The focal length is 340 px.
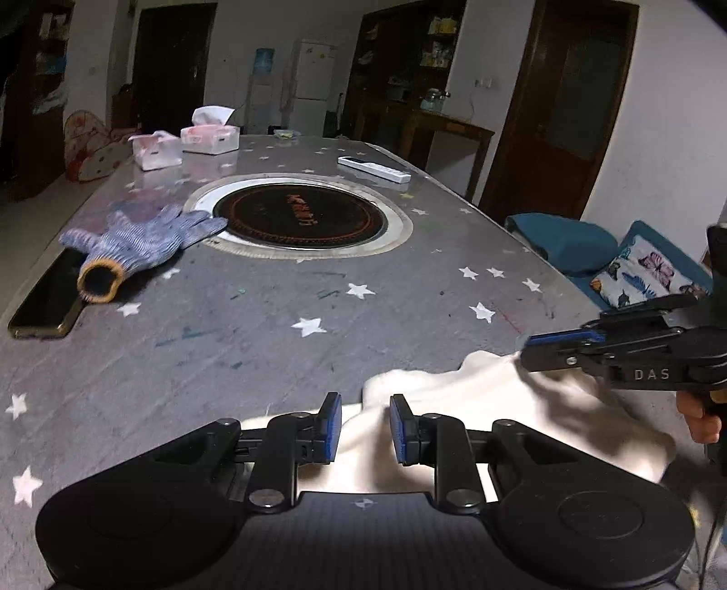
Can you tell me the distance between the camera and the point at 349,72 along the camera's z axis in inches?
150.13

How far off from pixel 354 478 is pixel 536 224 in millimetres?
1287

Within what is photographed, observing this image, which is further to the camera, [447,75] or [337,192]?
[447,75]

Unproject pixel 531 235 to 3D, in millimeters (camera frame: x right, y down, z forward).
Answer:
(623, -313, 1135)

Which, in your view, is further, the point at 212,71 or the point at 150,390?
the point at 212,71

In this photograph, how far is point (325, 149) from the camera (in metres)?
0.780

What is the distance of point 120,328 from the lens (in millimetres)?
207

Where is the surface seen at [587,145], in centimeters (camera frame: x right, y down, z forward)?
(139.3, -109.4, 157.3)

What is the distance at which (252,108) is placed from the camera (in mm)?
3719

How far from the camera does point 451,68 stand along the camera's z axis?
2336mm

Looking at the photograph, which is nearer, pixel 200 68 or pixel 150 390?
pixel 150 390

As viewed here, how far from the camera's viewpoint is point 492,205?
235.3 centimetres

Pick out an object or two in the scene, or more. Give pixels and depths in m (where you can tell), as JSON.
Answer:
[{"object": "grey star-printed table", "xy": [318, 291], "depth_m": 0.289}, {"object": "cream cloth", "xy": [455, 409]}, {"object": "dark phone", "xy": [46, 300]}, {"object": "blue knitted work glove", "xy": [136, 245]}, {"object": "round dark hotplate", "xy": [300, 218], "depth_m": 0.416}, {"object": "white remote control", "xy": [375, 169], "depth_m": 0.627}]

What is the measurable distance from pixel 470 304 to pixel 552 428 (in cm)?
15.9

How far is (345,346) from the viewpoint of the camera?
0.797 feet

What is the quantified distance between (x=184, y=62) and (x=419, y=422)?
16.197ft

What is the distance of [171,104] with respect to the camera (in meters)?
3.180

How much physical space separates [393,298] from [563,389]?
0.165m
